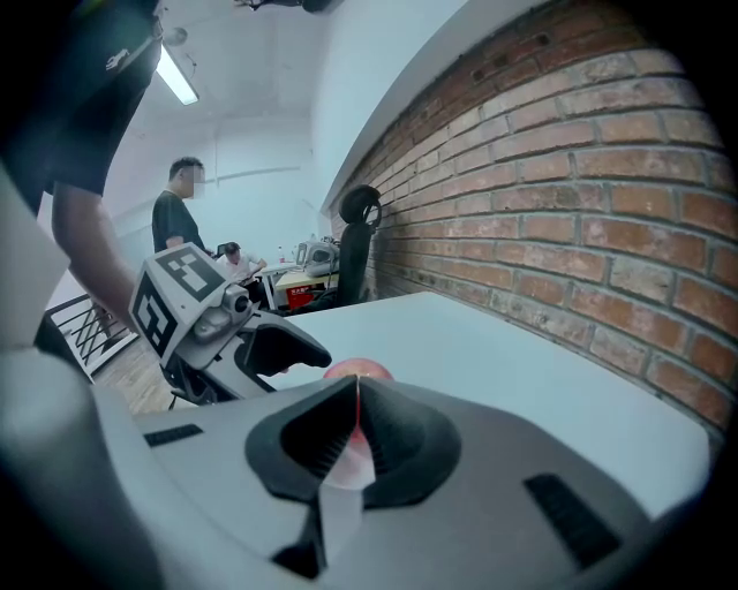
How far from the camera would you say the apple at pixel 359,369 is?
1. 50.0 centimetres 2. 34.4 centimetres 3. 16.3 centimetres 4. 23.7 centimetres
3.
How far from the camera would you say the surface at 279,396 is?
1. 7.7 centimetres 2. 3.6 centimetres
1.
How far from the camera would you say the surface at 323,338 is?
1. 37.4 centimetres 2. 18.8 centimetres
1.
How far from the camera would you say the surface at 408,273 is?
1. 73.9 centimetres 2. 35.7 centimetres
1.
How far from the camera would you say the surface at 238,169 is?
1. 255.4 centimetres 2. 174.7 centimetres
2.
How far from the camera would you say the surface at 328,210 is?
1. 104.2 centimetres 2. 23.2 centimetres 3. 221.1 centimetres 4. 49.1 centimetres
3.
